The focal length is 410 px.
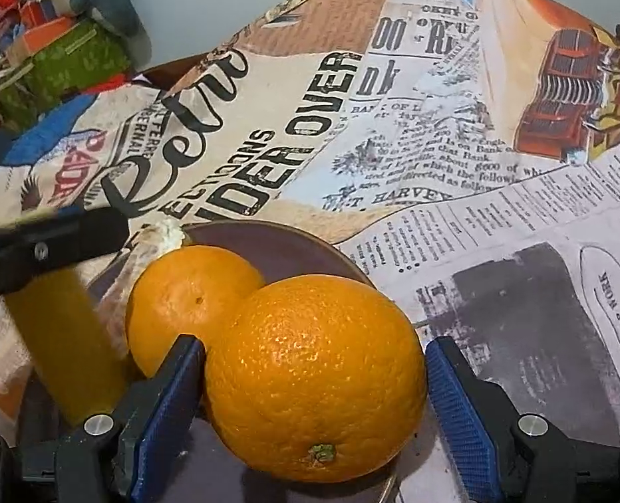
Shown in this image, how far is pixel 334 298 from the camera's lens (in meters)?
0.11

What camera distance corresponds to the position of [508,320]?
16.0 cm

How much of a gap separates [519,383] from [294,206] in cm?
16.8

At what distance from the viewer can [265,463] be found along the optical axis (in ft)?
0.33

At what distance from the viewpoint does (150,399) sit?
0.08 m

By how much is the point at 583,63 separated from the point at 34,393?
50.3cm

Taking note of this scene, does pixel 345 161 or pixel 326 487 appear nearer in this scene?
pixel 326 487

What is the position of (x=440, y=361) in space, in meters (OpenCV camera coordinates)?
(0.034, 0.028, 0.100)

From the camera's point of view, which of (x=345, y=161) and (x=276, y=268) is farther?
(x=345, y=161)

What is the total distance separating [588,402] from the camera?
12.8cm

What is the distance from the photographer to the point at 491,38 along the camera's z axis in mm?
364

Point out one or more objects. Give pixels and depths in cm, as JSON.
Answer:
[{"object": "plate", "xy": [298, 262], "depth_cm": 19.2}, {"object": "orange", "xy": [191, 298], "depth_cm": 14.8}]

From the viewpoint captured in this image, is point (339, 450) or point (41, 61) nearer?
point (339, 450)

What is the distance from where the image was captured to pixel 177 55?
1492 millimetres

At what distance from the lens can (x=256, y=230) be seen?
0.691ft

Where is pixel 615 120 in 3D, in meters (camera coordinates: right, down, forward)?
(0.231, -0.098, 0.237)

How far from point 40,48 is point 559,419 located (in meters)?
1.66

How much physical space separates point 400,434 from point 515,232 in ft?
0.44
